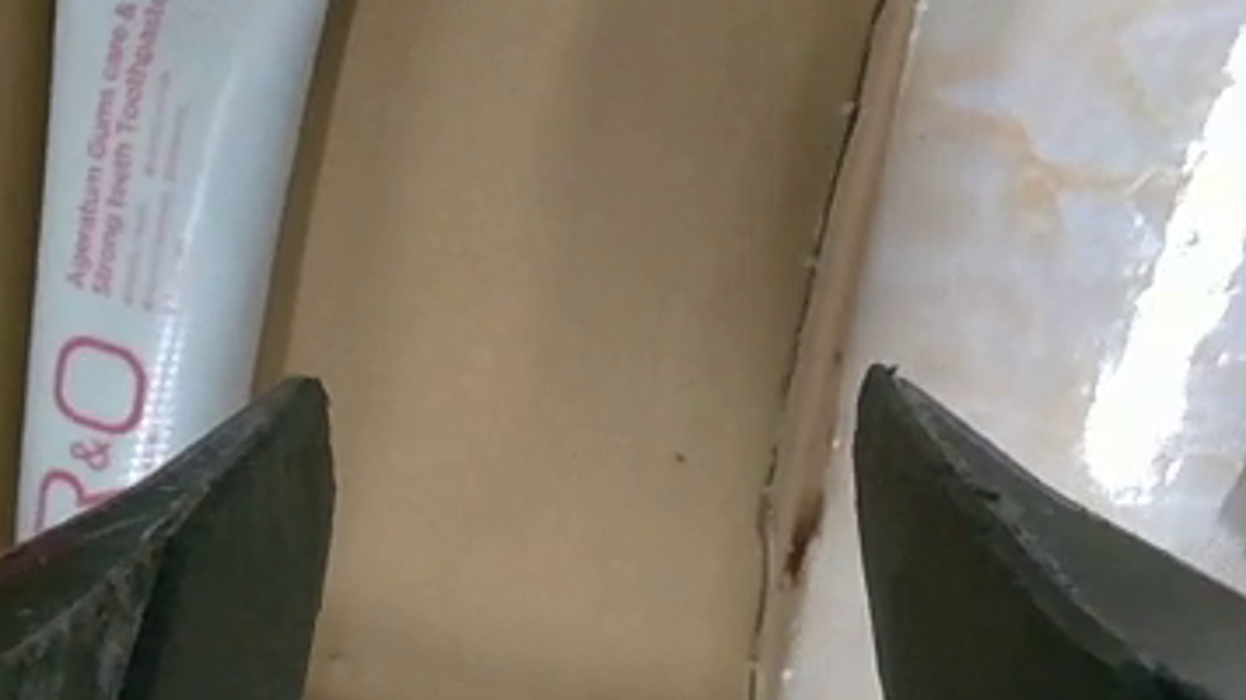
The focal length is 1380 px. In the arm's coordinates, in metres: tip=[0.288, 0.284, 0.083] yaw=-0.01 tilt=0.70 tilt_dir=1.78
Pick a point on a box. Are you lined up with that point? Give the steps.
Box: at (568, 292)
Going straight down, the gripper lands at: (684, 266)
Error right in the picture ≈ -0.019 m
Error up in the picture ≈ -0.005 m
Picture right, in the arm's axes = (cos(yaw), sin(yaw)) = (cos(-0.01), sin(-0.01)) = (1.000, -0.010)
Picture up, in the arm's axes = (-sin(yaw), cos(yaw)) = (0.010, 1.000)
Move = error right · picture right + error up · picture up = -0.019 · (1.000, -0.010) + (-0.005) · (0.010, 1.000) = (-0.019, -0.005) m
Target = tip + move = (0.288, 0.284) + (-0.019, -0.005) = (0.269, 0.279) m
Distance to move = √((-0.019)² + (-0.005)²) = 0.01965 m
Lined up (within 0.02 m)? 0.01965 < 0.02, so yes
